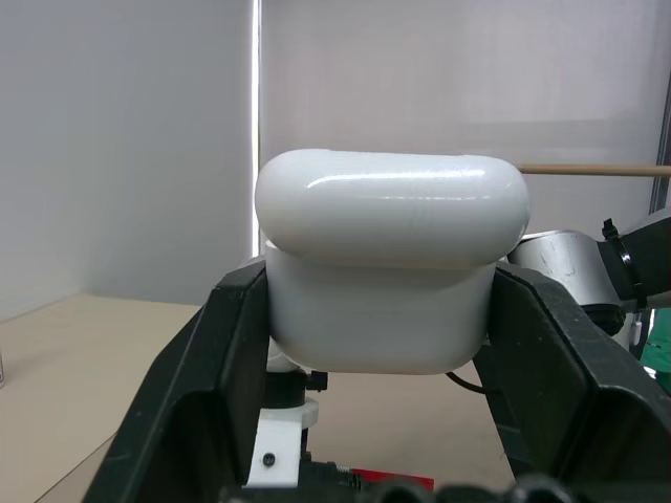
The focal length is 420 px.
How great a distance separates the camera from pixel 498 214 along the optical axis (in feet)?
0.24

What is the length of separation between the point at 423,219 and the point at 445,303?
0.90 inches

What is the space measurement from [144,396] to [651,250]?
1.004ft

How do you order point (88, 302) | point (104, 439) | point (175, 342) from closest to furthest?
1. point (175, 342)
2. point (104, 439)
3. point (88, 302)

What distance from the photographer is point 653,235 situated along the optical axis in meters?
0.26

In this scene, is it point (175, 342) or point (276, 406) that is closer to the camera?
point (175, 342)

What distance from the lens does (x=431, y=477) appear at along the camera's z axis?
0.34 m

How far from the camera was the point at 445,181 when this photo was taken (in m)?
0.07

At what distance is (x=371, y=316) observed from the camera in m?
0.09

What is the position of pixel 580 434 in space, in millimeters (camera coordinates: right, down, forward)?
(37, 28, 63)

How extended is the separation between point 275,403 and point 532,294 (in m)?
0.23

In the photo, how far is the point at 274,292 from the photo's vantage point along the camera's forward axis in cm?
8.9

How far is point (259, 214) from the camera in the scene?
0.08m

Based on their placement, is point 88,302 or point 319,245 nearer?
point 319,245

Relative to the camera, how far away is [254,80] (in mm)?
1187

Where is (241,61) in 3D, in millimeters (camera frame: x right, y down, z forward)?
(-268, -536, 1145)

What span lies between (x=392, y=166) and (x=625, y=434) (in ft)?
0.18

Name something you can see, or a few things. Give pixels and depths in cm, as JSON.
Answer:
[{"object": "case", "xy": [390, 277], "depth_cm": 8.4}]
